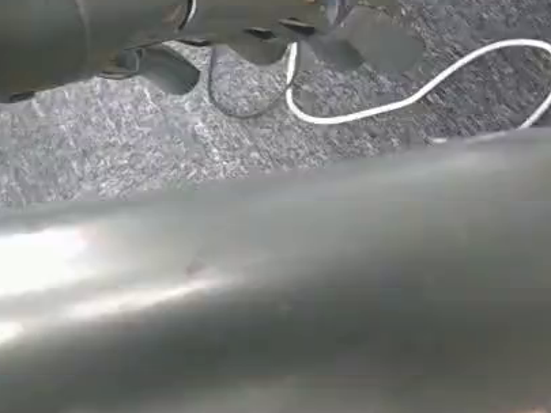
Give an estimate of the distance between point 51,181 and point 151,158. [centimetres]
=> 18.1 centimetres
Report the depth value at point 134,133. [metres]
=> 0.874 metres
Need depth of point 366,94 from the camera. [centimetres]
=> 73.0 centimetres
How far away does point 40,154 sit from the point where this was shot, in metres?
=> 0.932 metres
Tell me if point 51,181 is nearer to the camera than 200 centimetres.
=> yes
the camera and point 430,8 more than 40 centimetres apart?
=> yes
